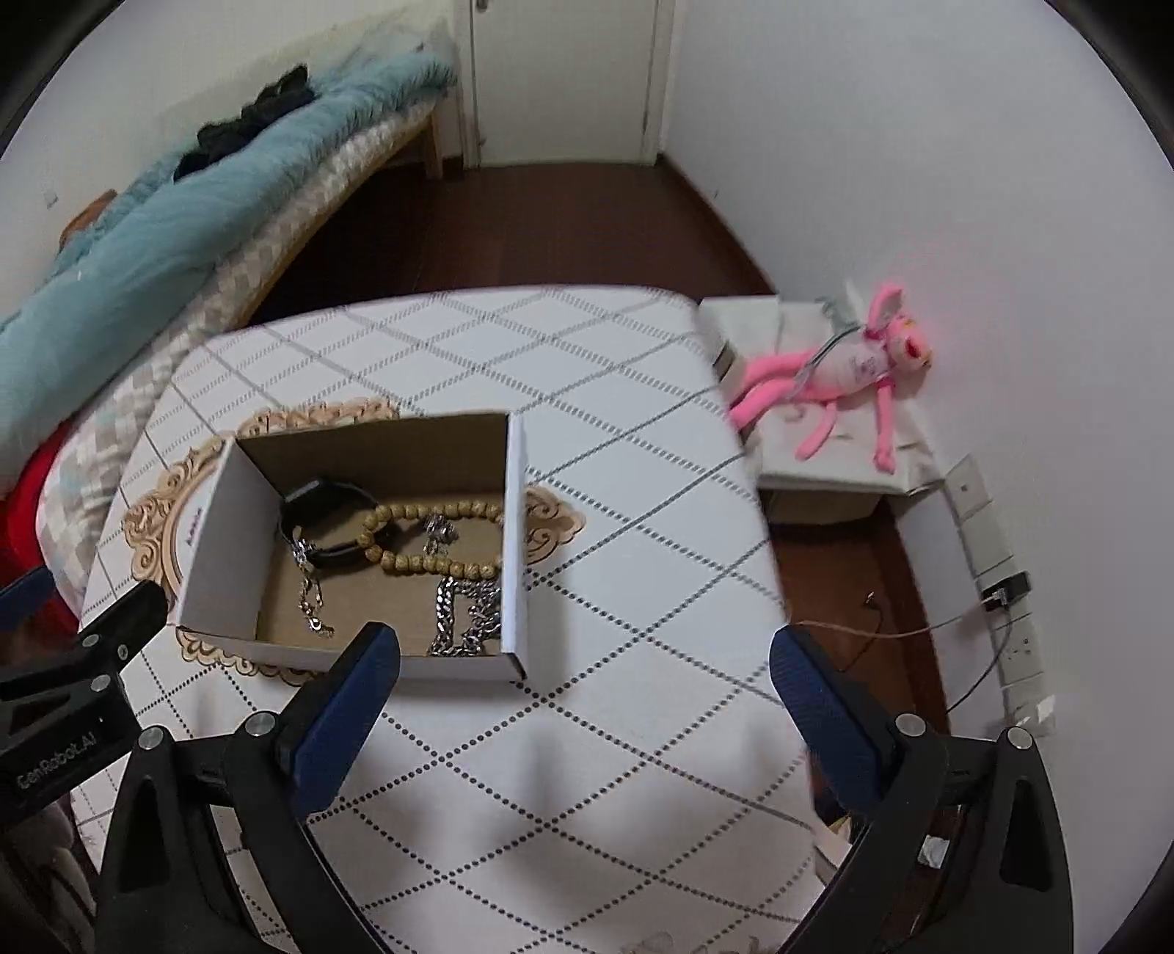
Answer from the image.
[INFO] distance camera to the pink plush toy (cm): 55.9
